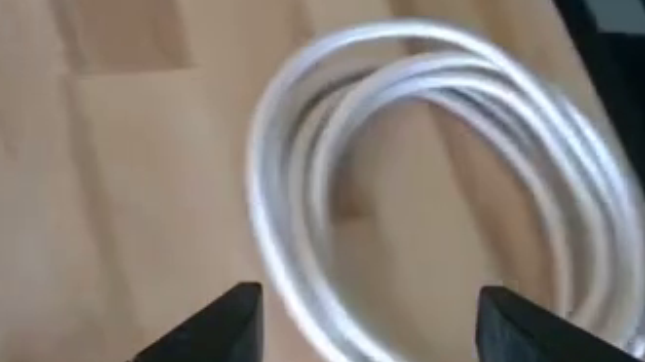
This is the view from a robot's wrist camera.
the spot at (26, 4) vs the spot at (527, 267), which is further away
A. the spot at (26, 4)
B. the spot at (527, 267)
B
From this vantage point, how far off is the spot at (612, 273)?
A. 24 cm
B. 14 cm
A
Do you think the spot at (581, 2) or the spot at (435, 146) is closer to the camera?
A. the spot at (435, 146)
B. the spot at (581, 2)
A
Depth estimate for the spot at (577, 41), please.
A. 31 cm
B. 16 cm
A
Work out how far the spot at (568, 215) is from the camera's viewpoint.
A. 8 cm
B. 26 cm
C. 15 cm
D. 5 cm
B
